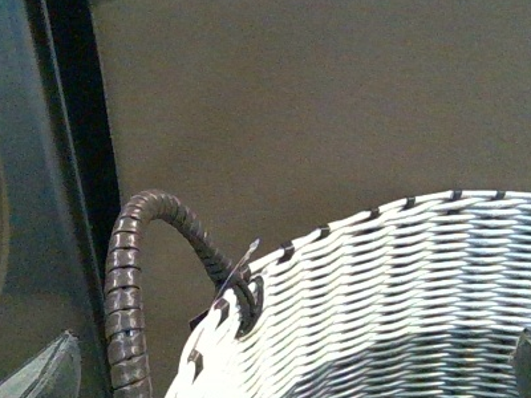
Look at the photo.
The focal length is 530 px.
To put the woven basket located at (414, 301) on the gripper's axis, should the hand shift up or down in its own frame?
down

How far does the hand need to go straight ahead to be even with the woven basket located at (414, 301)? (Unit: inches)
9.3 in

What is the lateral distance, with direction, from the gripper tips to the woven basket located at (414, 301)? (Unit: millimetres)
right: 119 mm

